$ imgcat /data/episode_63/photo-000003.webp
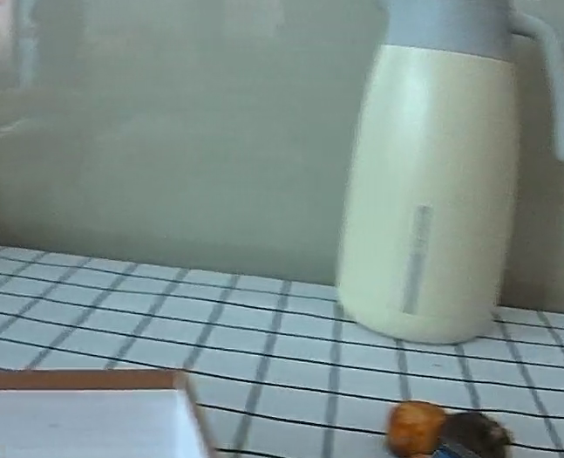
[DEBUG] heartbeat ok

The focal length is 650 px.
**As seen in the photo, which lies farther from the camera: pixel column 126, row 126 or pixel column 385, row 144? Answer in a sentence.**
Of pixel column 126, row 126 and pixel column 385, row 144, the one sitting further away is pixel column 126, row 126.

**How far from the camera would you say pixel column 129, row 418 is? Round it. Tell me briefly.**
Pixel column 129, row 418 sits 30 cm from the camera.

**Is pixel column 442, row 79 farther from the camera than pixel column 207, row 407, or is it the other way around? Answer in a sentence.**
Of pixel column 442, row 79 and pixel column 207, row 407, the one with the larger depth is pixel column 442, row 79.

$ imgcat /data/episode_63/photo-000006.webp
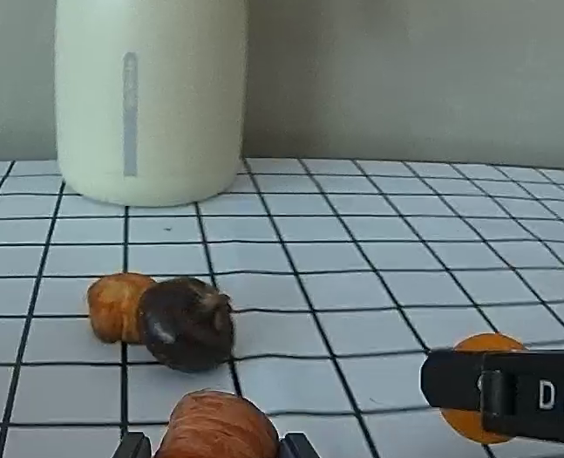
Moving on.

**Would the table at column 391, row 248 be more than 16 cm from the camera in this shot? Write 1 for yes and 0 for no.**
1

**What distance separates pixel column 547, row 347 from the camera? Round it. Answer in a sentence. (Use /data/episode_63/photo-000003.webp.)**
The distance between the lens and pixel column 547, row 347 is 49 cm.

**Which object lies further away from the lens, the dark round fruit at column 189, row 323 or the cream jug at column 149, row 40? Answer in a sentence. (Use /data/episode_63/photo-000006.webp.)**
Of the dark round fruit at column 189, row 323 and the cream jug at column 149, row 40, the more remote from the camera is the cream jug.

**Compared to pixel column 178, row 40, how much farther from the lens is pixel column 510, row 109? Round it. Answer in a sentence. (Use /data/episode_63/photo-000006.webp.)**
Relative to the camera, pixel column 510, row 109 is deeper than pixel column 178, row 40 by 21 cm.

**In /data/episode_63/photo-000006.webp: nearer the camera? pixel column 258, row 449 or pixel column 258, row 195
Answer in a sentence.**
Of pixel column 258, row 449 and pixel column 258, row 195, the camera is closer to pixel column 258, row 449.

